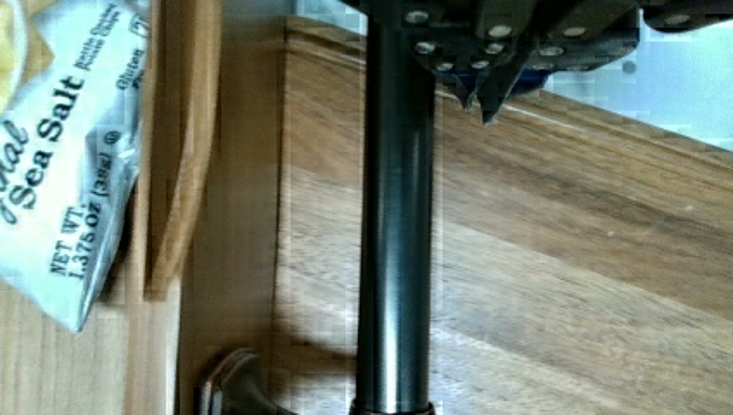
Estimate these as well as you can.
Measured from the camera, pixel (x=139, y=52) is 18 cm away.
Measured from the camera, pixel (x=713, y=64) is 22 cm away.
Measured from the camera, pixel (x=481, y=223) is 22 cm away.
